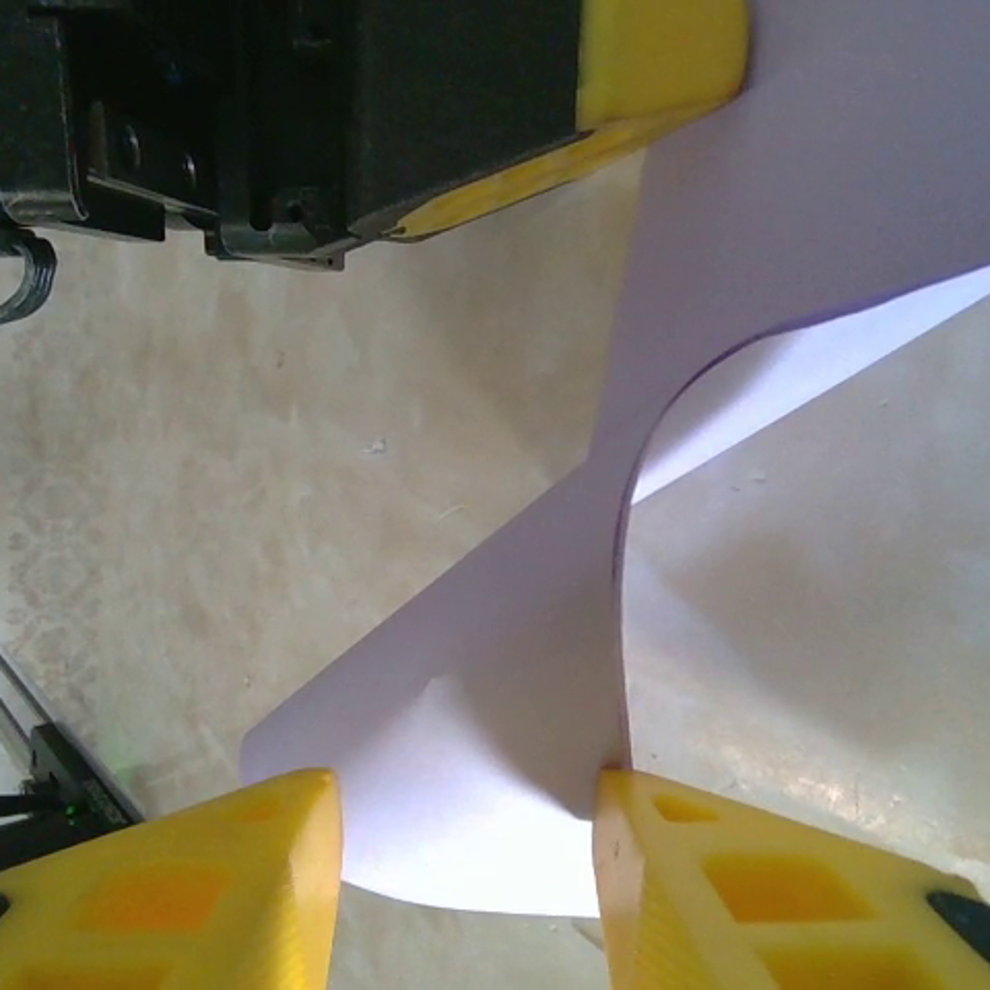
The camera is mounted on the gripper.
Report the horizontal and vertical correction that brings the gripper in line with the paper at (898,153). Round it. Right 6 centimeters, up 7 centimeters.
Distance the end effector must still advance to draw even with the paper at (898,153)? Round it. 6 centimeters.
